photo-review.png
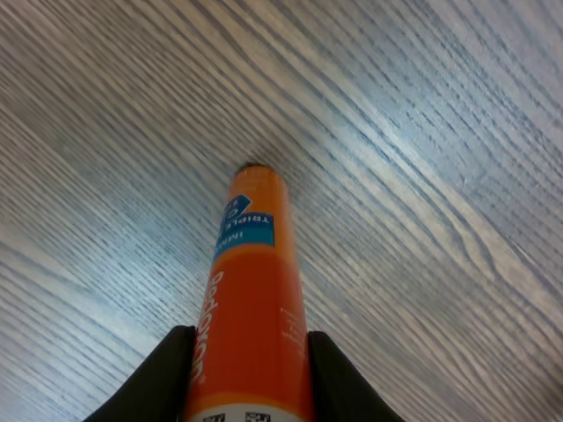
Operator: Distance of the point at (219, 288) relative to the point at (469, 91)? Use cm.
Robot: 13.5 cm.
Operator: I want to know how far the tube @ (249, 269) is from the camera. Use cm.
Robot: 9.9 cm.
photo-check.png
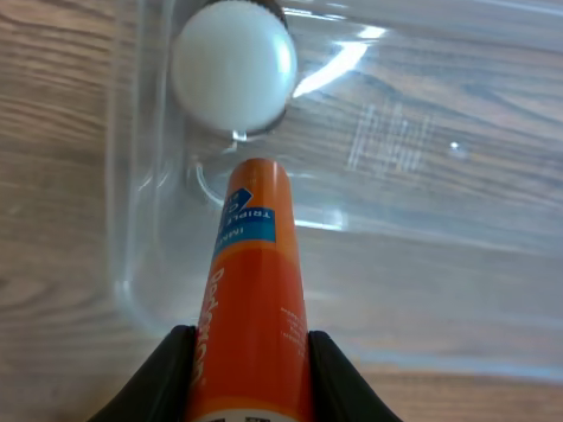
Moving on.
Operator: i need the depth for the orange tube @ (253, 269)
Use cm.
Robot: 9.6 cm.
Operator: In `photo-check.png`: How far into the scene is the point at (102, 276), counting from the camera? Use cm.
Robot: 23.2 cm.
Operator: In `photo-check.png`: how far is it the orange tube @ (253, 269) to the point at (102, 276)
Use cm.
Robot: 17.4 cm.
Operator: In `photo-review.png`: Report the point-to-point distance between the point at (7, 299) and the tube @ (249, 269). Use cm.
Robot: 17.3 cm.
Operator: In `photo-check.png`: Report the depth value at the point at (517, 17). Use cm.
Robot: 20.3 cm.
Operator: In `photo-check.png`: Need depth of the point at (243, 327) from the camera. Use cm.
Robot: 8.0 cm.
